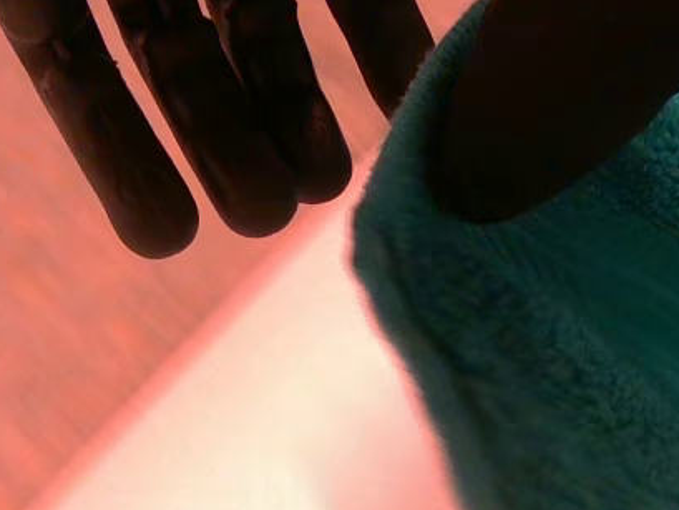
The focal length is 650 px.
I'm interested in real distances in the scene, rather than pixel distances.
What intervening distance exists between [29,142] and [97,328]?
17.4cm

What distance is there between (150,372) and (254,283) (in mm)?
130

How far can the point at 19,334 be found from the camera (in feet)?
1.856

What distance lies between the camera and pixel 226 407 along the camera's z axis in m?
0.485

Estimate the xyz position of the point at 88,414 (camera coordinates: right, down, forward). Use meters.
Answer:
(-0.232, 0.148, 0.600)

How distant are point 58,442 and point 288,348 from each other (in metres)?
0.266

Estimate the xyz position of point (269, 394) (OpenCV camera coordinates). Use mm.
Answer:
(-48, 96, 451)

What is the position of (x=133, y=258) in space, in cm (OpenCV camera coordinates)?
(-18.9, 0.3, 59.3)

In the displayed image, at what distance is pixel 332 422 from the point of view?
0.375 m

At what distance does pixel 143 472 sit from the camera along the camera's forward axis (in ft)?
1.645

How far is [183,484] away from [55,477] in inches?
8.76

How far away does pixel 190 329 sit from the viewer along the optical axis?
62.3cm

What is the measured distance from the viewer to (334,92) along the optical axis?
64.2 cm

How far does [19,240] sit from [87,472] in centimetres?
21.7

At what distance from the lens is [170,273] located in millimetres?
608

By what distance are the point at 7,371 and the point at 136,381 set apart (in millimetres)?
112

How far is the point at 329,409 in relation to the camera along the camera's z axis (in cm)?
38.8

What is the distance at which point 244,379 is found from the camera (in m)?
0.495
